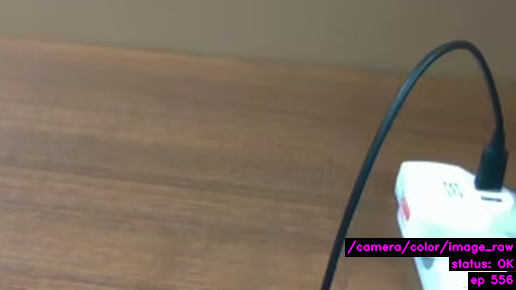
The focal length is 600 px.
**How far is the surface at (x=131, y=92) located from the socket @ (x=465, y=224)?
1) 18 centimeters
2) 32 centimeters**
2)

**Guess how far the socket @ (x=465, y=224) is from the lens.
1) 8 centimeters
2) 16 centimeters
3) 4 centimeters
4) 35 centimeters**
4)

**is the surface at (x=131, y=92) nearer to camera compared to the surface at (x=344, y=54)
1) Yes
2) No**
1)

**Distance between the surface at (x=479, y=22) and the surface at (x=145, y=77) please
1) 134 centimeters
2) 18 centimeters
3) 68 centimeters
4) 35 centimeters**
4)

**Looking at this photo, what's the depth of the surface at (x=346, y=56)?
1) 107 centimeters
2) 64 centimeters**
2)

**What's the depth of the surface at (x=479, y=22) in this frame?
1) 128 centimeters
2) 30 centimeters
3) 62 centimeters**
3)

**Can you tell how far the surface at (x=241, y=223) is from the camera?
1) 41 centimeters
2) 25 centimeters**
1)

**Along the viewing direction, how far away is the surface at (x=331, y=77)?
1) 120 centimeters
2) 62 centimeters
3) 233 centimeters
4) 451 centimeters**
2)

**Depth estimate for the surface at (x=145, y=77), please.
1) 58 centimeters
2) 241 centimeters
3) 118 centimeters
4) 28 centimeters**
1)

